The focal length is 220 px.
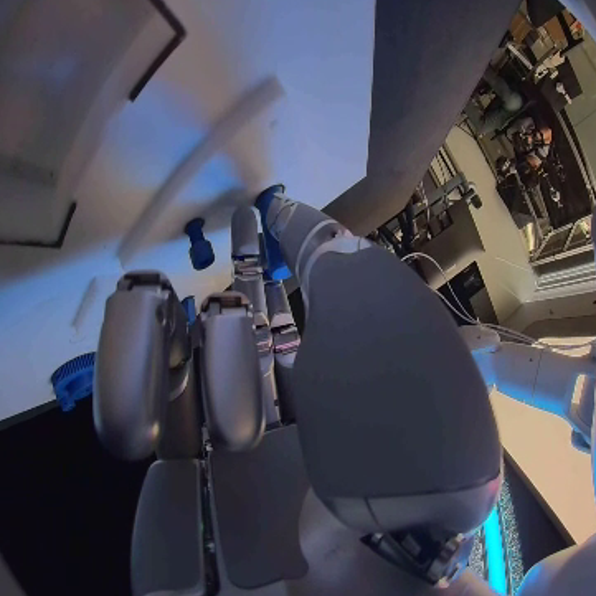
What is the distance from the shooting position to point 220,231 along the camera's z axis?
0.467 feet

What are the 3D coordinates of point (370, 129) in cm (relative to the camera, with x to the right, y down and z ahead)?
(5.6, -10.7, 15.0)

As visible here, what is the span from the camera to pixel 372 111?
0.129 metres

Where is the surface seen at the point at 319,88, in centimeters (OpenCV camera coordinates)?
(0.9, -8.3, 9.0)

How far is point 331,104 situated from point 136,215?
0.111 m

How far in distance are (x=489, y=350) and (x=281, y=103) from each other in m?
0.467

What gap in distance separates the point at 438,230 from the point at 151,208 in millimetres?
1570

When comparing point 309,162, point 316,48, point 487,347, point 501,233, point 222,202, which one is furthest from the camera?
point 501,233

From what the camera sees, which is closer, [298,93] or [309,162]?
[298,93]

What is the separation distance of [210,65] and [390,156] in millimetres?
221

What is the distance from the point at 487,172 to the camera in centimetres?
197.2

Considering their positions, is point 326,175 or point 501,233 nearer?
point 326,175

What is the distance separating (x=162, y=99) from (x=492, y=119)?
8.802ft

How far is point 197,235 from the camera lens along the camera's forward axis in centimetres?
11.4

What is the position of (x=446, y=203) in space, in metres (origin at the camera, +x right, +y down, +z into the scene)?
(1.009, -0.520, 1.246)

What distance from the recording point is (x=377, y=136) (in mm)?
164

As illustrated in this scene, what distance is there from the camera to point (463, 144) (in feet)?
6.659

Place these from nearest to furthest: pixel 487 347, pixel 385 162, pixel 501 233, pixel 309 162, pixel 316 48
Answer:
1. pixel 316 48
2. pixel 309 162
3. pixel 385 162
4. pixel 487 347
5. pixel 501 233

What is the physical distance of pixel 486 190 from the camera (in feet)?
6.638

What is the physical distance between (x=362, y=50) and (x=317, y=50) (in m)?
0.028

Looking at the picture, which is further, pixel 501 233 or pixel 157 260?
pixel 501 233

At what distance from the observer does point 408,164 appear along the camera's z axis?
275 millimetres

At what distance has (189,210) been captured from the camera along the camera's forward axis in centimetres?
10.5
